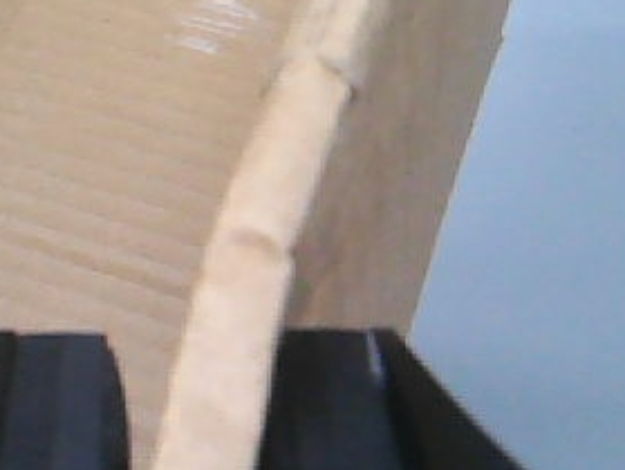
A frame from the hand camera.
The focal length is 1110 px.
- Give me the depth of pixel column 207, row 95. Use a full sentence.
- The estimated depth of pixel column 207, row 95 from the camera is 0.335 m.
- What's the camera's distance to pixel column 84, row 57? Use a full sentence.
- Pixel column 84, row 57 lies at roughly 0.345 m from the camera.
- Could you estimate how far pixel column 319, row 269 is from the camera? Use a full sentence.
- Along the camera's viewing axis, pixel column 319, row 269 is 0.110 m out.
- how far away is pixel column 225, row 133 from pixel column 84, row 57
Reply in plain English.
- Straight-line distance, pixel column 84, row 57 to pixel column 225, row 133: 0.057 m.
- Tell me the distance between pixel column 319, row 269 and pixel column 122, row 267. Use a full sentence.
- In the real scene, pixel column 319, row 269 and pixel column 122, row 267 are separated by 0.206 m, point to point.
- Camera-to-pixel column 225, row 419 range? Use a full sentence.
- Pixel column 225, row 419 has a depth from the camera of 0.093 m.
